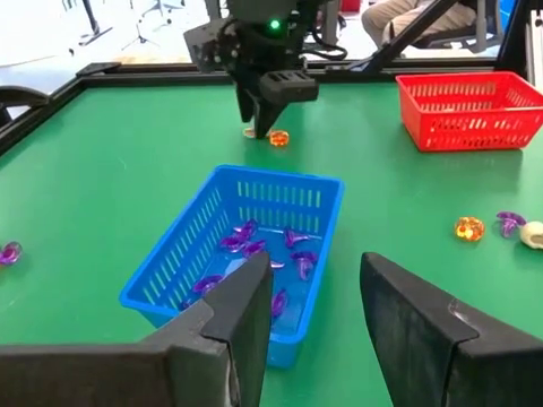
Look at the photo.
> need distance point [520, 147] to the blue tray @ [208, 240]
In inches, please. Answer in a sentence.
Between point [520, 147] and the blue tray @ [208, 240], the distance is 14.8 in.
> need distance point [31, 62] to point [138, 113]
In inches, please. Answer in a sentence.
Between point [31, 62] and point [138, 113], the distance is 145.4 in.
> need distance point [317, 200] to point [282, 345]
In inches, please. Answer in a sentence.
Between point [317, 200] and point [282, 345], the distance is 5.6 in.
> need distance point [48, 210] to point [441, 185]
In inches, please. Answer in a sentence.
Between point [48, 210] and point [441, 185], the distance is 16.1 in.
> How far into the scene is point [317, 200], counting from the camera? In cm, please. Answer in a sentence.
From the lens, point [317, 200] is about 30.9 cm away.
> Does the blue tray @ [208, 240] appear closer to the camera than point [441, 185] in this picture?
Yes.
